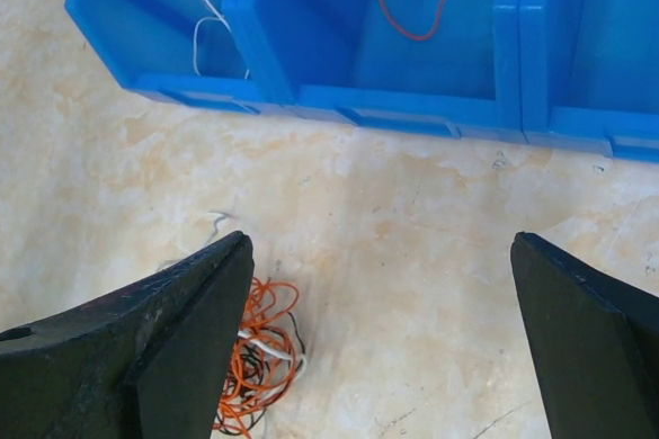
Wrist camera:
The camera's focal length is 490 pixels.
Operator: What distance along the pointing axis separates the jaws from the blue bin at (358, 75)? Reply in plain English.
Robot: Roughly 7.9 in ahead of the tips.
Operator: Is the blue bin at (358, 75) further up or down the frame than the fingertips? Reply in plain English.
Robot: The blue bin at (358, 75) is further up in the frame.
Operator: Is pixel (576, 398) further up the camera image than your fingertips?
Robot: No.
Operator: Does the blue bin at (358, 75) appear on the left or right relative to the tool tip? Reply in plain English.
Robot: Left!
